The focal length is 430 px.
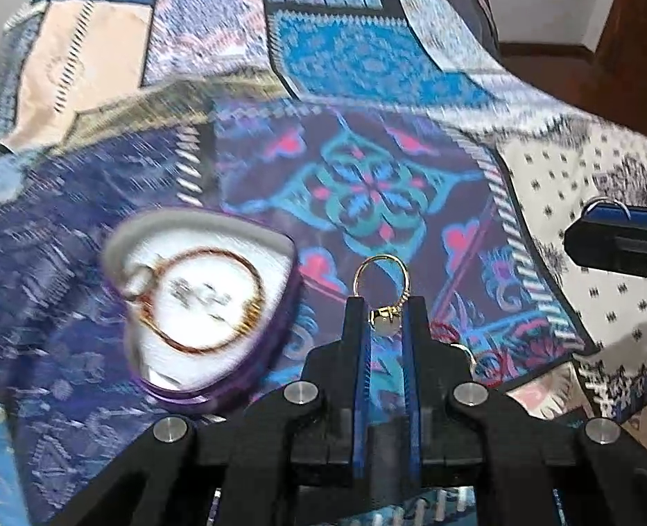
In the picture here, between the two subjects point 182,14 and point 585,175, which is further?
point 182,14

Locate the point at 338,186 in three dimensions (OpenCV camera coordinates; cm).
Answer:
(0.9, -4.6, 25.6)

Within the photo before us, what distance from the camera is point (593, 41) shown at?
1668 millimetres

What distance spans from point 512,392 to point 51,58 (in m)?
0.590

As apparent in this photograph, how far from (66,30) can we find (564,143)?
2.022 feet

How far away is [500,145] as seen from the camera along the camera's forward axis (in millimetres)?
301

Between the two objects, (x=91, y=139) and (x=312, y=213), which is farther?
(x=91, y=139)

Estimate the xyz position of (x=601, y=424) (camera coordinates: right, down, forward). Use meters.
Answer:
(0.050, 0.033, 0.064)

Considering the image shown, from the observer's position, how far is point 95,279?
21.7cm

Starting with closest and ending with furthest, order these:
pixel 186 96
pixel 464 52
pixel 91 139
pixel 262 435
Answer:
pixel 262 435 → pixel 91 139 → pixel 186 96 → pixel 464 52

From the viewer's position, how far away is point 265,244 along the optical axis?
213mm

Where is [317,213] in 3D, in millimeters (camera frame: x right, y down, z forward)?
(-3, -29, 248)

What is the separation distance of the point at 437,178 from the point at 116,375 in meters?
0.226

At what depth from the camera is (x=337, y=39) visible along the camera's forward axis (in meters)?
0.541

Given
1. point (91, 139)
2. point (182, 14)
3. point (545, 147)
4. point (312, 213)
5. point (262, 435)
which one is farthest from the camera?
point (182, 14)

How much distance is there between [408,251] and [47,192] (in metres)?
0.236

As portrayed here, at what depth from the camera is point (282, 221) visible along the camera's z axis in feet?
0.809

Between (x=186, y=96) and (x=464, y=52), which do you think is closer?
(x=186, y=96)

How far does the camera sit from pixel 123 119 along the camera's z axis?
0.359 m

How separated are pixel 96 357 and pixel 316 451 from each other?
0.169 meters

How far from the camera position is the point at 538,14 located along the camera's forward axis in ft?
5.043

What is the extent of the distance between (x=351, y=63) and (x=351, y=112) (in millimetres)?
247

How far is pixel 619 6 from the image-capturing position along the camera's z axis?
1.399m
